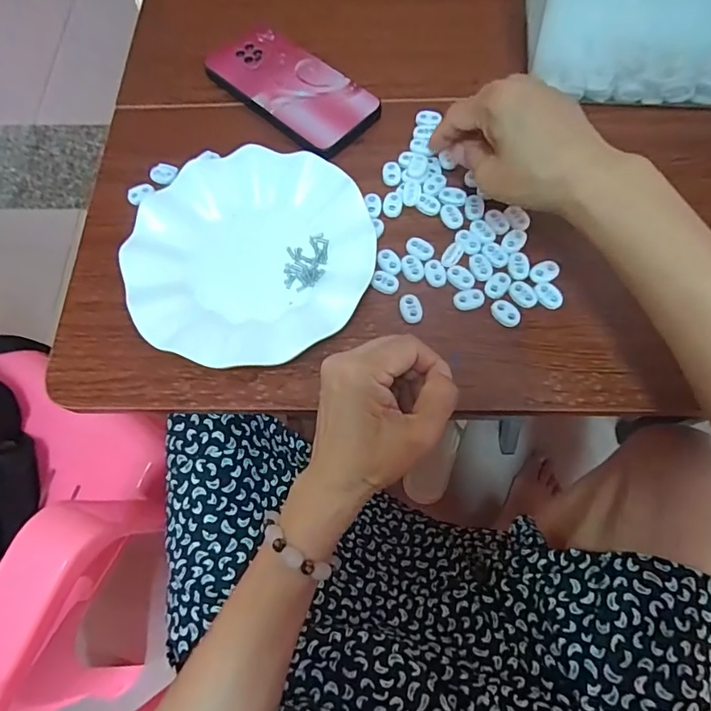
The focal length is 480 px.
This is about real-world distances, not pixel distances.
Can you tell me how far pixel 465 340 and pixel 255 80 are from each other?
308 mm

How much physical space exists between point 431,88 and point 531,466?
2.036 ft

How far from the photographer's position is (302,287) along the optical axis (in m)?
0.37

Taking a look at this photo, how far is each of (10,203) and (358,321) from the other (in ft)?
3.60

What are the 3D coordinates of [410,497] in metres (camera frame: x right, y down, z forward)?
(0.092, 0.237, 0.806)

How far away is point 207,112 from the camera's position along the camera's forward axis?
0.45m

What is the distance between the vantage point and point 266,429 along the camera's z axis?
495mm

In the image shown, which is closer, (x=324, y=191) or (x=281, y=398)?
(x=281, y=398)

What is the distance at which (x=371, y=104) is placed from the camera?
1.391 ft

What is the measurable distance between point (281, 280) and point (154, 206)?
123 millimetres

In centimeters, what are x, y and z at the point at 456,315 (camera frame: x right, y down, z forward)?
(7.6, -3.0, 36.1)

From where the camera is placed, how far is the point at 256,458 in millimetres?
466

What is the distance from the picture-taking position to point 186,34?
46.5cm

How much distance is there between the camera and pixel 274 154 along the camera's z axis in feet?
1.31

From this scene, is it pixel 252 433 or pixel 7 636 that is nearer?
pixel 7 636

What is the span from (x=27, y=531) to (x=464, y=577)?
38.0cm

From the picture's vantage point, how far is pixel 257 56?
17.91 inches

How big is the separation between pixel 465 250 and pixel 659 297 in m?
0.14

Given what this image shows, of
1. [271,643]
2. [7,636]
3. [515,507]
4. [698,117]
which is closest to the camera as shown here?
[271,643]

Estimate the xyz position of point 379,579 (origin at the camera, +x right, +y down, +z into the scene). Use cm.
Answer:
(2.4, 22.8, 49.0)

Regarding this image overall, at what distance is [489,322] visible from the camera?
1.174 ft

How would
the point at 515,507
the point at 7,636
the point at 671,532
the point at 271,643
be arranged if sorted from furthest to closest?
the point at 515,507, the point at 671,532, the point at 7,636, the point at 271,643

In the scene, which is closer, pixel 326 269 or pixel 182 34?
pixel 326 269
